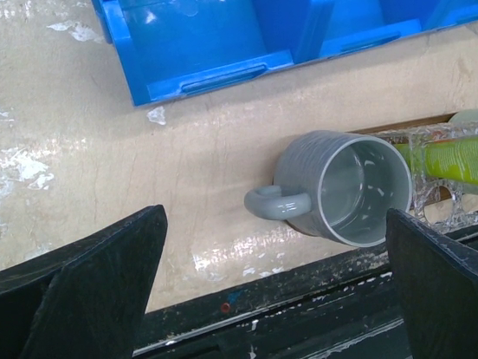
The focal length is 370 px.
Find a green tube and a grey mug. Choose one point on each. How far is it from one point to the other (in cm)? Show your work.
Green tube: pixel (470, 159), depth ≈ 30.1 cm
Grey mug: pixel (343, 176), depth ≈ 37.9 cm
Difference in the image plane ≈ 9.5 cm
Depth difference = 37.9 − 30.1 = 7.8 cm
Total distance = √(difference in the image plane² + depth difference²) = √(9.5² + 7.8²) = 12.3 cm
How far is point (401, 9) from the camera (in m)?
0.405
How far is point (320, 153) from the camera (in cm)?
30.1
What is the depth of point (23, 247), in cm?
30.7
